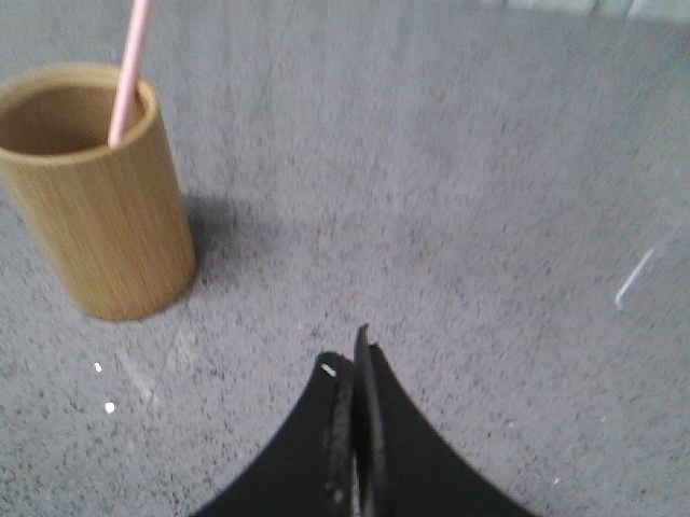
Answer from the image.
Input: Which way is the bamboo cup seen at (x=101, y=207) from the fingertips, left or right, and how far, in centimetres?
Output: 11.8cm left.
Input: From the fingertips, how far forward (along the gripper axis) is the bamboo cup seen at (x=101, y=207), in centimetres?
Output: 14.6cm.
